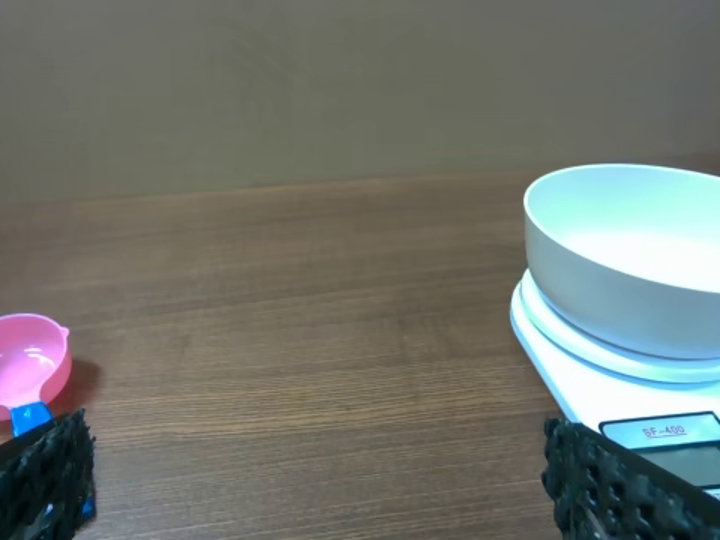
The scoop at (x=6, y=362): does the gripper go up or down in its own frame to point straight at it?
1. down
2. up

1

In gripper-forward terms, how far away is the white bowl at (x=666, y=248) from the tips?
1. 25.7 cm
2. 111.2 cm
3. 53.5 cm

1

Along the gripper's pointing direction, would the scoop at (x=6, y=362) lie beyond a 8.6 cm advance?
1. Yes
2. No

1

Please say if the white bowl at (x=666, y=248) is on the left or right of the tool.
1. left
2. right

2

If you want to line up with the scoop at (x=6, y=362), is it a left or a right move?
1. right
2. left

2

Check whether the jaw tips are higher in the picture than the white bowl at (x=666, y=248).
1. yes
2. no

2

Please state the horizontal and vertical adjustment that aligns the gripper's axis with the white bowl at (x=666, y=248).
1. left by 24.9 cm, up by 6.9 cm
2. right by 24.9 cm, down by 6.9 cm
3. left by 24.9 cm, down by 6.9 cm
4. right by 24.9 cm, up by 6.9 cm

2

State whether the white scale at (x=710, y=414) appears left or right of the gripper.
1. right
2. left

1

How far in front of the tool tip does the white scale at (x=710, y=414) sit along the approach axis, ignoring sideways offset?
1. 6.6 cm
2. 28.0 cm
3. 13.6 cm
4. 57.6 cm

3

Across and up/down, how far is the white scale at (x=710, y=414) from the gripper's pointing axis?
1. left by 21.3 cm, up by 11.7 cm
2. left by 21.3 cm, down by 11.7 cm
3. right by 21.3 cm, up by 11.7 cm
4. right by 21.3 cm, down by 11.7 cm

4

